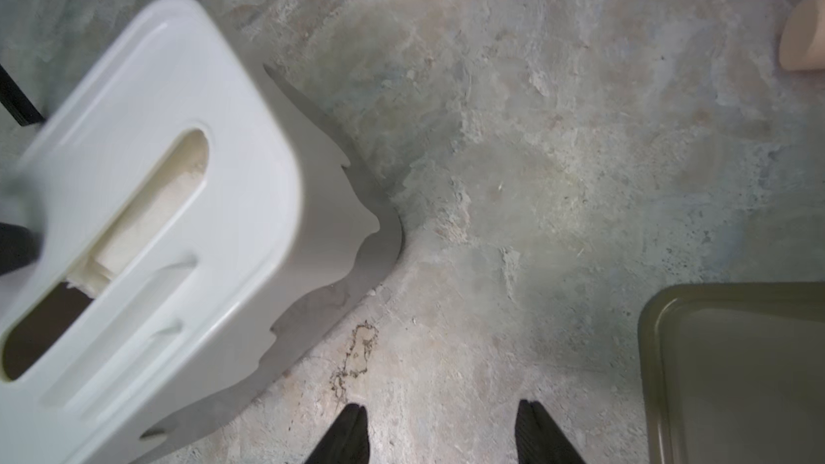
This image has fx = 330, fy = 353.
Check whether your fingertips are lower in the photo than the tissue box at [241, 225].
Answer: Yes.
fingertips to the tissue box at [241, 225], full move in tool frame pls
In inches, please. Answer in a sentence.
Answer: The hand-frame displacement from the fingertips to the tissue box at [241, 225] is 2.4 in left, 1.7 in up and 1.1 in forward.
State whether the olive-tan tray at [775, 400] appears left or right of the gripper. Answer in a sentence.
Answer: To line up with the olive-tan tray at [775, 400], the gripper must shift right.
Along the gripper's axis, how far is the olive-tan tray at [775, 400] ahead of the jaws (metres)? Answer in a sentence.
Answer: In the gripper's forward direction, the gap from the tips to the olive-tan tray at [775, 400] measures 0.021 m.
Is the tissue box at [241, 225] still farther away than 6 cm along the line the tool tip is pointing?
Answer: no
